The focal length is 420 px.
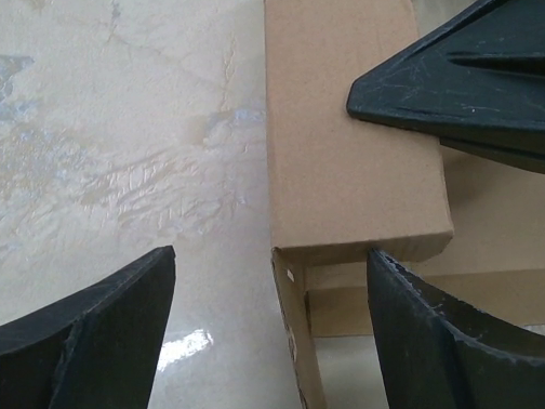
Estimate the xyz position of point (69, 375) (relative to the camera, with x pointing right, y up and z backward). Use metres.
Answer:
(-0.038, -0.032, -0.080)

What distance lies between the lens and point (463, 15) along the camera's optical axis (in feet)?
0.423

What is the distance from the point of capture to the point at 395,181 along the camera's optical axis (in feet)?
0.448

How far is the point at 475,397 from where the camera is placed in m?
0.065

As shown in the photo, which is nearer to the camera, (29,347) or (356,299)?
(29,347)

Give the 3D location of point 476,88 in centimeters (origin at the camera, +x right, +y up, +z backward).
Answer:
(6.3, 3.6, -12.6)

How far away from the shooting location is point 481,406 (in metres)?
0.063

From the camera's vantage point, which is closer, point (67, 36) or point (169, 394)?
point (169, 394)

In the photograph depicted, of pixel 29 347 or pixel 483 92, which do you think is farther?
pixel 483 92

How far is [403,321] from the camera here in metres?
0.104

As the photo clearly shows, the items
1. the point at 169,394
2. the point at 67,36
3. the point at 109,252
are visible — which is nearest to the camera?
the point at 169,394

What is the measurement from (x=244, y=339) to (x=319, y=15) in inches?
6.33

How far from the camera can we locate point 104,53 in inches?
11.52

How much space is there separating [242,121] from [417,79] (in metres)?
0.149

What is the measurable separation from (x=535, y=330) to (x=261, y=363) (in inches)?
5.72

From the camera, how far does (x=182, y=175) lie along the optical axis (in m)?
0.258

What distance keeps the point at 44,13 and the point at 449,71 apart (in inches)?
11.84

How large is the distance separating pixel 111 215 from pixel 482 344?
0.225 metres

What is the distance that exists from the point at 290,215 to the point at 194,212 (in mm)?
119

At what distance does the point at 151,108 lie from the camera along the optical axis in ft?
0.902

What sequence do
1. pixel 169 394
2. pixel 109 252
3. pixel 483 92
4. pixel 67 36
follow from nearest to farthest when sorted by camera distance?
1. pixel 483 92
2. pixel 169 394
3. pixel 109 252
4. pixel 67 36

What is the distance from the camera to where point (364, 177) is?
14.0 cm

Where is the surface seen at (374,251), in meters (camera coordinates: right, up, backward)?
(0.034, -0.016, -0.139)
